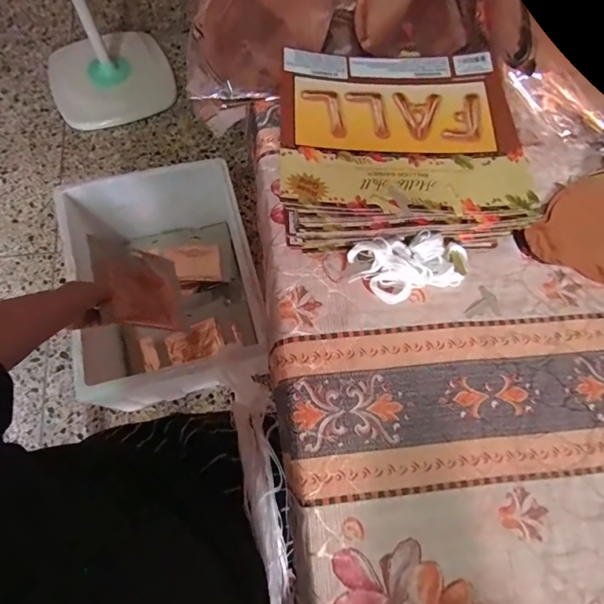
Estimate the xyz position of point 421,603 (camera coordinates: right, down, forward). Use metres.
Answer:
(0.083, 0.209, 0.271)

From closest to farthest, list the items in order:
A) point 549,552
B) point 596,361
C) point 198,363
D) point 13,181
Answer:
point 549,552 → point 596,361 → point 198,363 → point 13,181

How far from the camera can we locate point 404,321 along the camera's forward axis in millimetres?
337

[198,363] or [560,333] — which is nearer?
[560,333]

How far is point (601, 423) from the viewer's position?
1.045 feet

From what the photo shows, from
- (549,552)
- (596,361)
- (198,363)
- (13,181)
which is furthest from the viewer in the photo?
(13,181)

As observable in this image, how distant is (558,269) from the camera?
36.0 cm

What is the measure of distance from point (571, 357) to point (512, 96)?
25.0 cm

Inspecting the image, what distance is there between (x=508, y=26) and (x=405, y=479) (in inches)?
16.08

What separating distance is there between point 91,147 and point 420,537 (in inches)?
51.05

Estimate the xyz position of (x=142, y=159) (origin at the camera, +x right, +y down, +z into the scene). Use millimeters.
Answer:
(-484, -431, 1180)

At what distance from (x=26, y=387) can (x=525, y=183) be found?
109.7 centimetres

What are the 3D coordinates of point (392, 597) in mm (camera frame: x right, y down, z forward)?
(63, 206, 272)

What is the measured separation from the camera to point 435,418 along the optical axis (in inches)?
12.31

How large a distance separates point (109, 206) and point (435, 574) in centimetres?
87.9

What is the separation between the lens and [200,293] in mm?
1008

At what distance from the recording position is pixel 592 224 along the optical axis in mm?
378

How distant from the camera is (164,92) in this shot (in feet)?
4.01

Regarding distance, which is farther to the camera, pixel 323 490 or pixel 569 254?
pixel 569 254

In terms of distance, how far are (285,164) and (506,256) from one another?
0.22 metres

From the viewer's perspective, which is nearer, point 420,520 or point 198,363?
point 420,520

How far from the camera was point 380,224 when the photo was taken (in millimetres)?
311

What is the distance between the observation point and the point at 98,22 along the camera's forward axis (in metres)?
1.31
